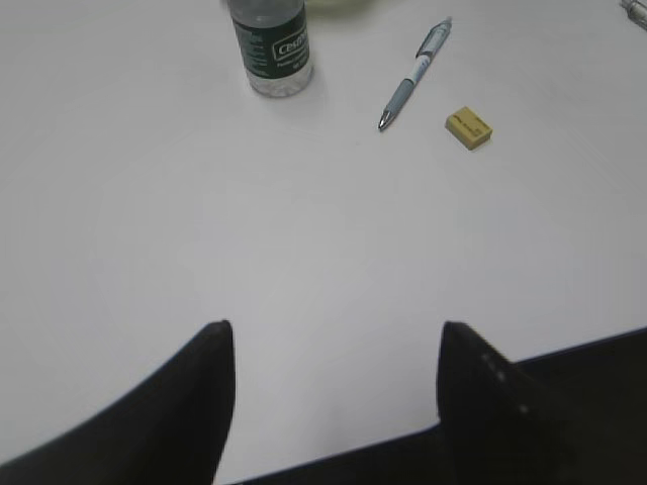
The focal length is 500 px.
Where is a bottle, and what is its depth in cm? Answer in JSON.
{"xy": [270, 25], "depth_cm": 37.1}
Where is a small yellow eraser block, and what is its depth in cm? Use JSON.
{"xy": [463, 123], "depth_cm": 40.3}
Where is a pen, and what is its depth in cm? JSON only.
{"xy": [439, 34], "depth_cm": 45.5}
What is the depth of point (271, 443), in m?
0.305
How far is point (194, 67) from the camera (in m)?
0.462
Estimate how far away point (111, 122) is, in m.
0.435
